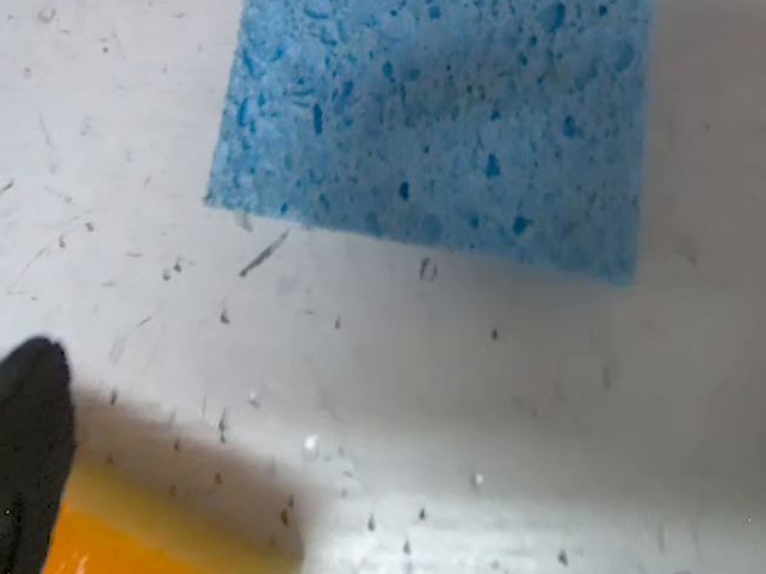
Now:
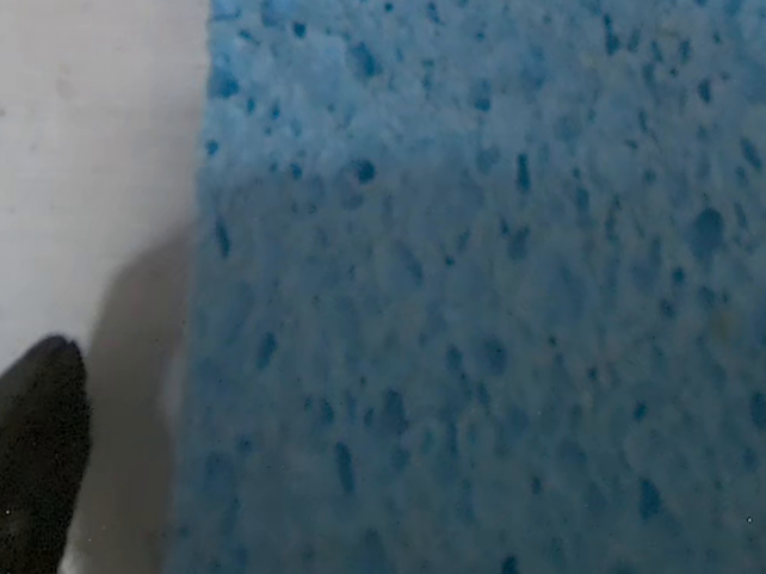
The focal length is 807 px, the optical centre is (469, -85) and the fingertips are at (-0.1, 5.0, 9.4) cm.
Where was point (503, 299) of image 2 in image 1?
[423, 40]
